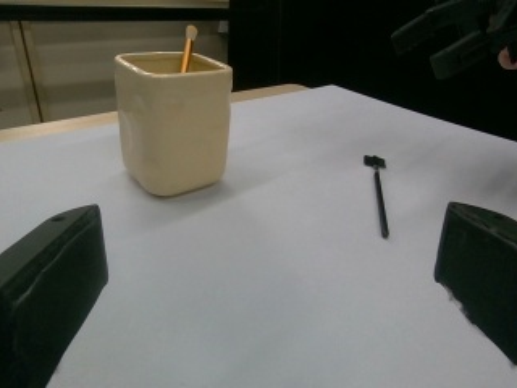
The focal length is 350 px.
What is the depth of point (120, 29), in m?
1.467
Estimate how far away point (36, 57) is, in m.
1.296
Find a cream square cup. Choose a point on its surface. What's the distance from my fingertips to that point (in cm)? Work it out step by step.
Where the fingertips would meet: pixel (266, 217), depth: about 11.4 cm
Cream square cup: pixel (172, 102), depth: about 26.6 cm
Ahead = object depth - fingertip depth = 26.6 - 11.4 = 15.2 cm
Right of the fingertips: about -5.8 cm
Down from the fingertips: about -7.7 cm
Total distance = sqrt(ahead^2 + right^2 + down^2) = sqrt(15.2^2 + (-5.8)^2 + (-7.7)^2) = 18.0 cm
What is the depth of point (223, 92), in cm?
29.2
